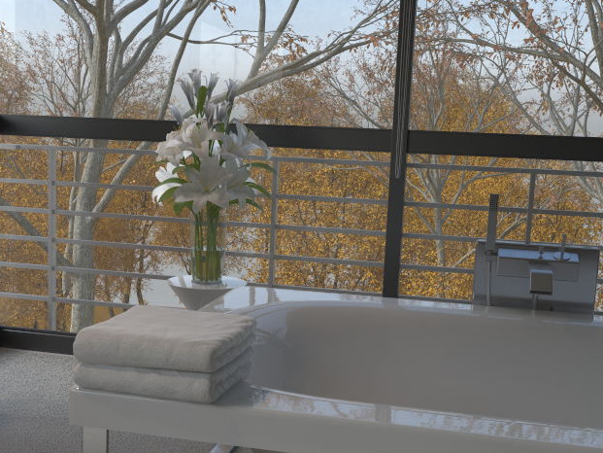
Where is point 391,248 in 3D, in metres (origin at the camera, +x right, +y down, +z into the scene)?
(0.37, 0.09, 3.54)

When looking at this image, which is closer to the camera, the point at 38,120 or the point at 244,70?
the point at 38,120

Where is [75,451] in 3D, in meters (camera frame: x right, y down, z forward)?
(-0.74, 0.73, 2.76)

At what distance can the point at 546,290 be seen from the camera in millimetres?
2665

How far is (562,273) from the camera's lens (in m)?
2.85

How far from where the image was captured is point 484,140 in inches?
136

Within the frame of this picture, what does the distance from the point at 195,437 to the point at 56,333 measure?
2.34 m

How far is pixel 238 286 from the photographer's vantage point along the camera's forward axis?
307cm

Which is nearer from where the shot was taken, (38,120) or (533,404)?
(533,404)

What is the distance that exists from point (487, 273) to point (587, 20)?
8.54 ft

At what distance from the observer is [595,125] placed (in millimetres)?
4971

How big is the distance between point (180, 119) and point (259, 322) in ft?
3.19

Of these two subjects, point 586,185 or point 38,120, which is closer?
point 38,120

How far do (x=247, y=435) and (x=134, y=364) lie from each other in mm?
273

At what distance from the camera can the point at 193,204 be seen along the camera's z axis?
303cm

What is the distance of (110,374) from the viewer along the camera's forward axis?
1.76 meters

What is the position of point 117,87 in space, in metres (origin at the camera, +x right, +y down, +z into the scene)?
(-3.64, -2.72, 16.98)

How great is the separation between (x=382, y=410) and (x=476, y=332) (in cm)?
107

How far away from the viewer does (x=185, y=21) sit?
5738 mm

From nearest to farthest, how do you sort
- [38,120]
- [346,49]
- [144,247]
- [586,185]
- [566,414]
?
[566,414]
[38,120]
[144,247]
[346,49]
[586,185]

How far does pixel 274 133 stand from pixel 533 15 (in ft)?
7.20

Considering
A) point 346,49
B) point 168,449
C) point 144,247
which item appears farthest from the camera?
point 346,49

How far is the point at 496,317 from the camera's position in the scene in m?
2.78
